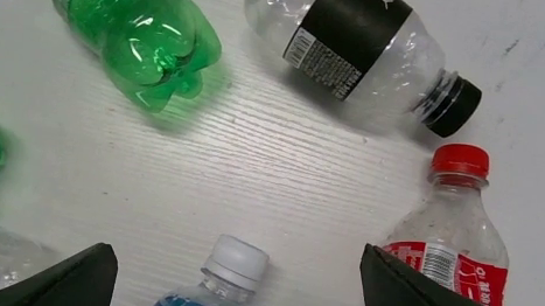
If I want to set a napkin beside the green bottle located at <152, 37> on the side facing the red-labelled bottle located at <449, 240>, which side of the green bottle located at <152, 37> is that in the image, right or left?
right

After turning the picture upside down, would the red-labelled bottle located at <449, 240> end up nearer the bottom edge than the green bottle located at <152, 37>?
no

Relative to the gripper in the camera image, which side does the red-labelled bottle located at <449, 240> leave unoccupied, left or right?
left

